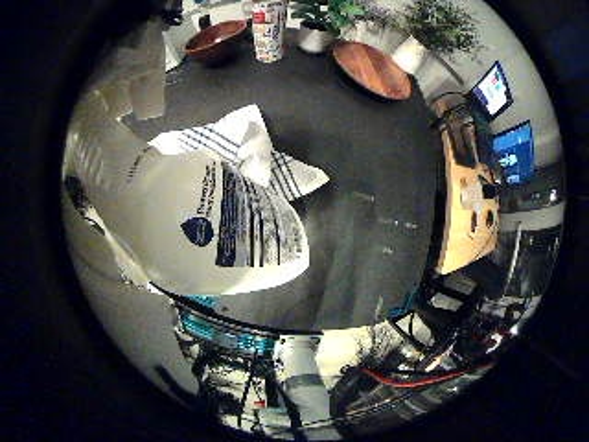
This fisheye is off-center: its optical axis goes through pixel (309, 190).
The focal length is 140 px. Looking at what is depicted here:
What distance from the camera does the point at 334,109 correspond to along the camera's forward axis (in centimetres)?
28.8

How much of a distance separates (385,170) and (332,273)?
25.0cm

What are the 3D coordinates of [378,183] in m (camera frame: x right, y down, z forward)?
(0.142, -0.009, 0.285)

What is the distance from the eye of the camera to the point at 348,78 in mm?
314

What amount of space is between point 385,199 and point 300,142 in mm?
218

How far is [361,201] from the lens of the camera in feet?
0.894

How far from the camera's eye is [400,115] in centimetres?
33.1

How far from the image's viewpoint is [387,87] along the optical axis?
293mm

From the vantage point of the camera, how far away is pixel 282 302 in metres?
0.218

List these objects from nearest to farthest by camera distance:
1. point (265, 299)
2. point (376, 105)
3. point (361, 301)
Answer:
1. point (265, 299)
2. point (361, 301)
3. point (376, 105)

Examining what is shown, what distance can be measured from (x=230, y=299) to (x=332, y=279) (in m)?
0.211

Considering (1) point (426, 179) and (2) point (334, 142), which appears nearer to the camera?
(2) point (334, 142)

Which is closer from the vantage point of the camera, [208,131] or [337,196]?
[208,131]

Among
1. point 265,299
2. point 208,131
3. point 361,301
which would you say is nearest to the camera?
point 208,131

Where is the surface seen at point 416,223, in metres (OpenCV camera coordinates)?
(0.266, 0.093, 0.296)

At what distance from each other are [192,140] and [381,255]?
1.354ft

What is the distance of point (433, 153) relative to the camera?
1.122 ft

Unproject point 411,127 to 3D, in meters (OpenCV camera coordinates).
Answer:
(0.290, -0.176, 0.334)

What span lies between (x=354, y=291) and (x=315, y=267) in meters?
0.111

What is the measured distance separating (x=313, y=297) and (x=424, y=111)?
0.647 meters

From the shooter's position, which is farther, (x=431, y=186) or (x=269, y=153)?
(x=431, y=186)

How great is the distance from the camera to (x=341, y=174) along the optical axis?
0.890 ft

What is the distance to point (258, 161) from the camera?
19.0 cm
